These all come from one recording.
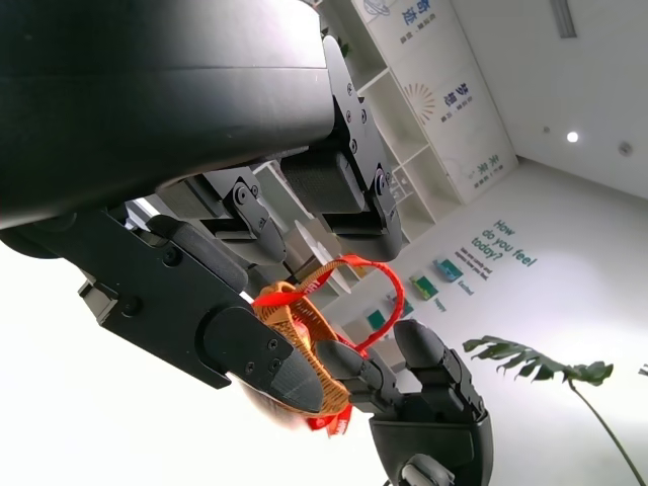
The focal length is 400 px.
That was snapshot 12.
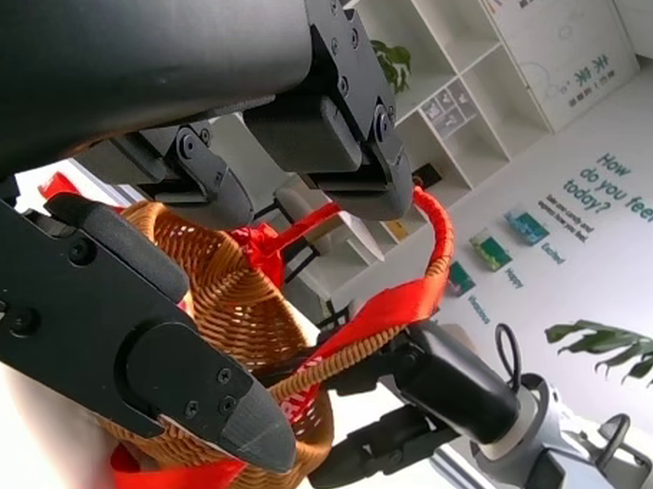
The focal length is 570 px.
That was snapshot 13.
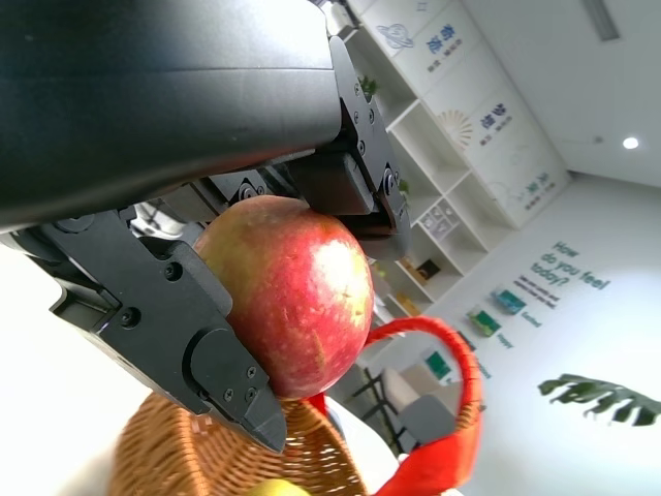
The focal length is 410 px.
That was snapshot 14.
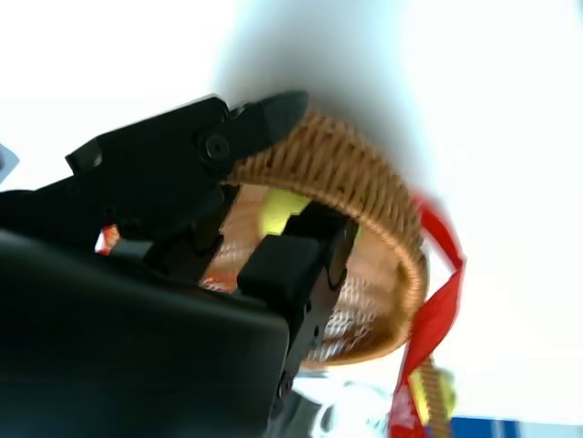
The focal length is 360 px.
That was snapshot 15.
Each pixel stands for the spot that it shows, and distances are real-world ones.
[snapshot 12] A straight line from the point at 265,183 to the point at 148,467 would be 3.87 metres long.
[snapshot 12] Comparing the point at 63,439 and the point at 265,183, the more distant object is the point at 265,183.
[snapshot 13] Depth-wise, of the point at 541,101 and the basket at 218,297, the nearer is the basket at 218,297.
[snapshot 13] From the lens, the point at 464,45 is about 3.85 metres away.
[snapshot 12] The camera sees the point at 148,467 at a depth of 0.29 metres.
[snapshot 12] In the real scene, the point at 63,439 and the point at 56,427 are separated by 0.01 metres, point to point.
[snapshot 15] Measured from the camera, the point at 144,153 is 0.08 metres away.
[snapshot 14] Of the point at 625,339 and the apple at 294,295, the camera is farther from the point at 625,339.
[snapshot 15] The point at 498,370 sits 0.46 metres from the camera.
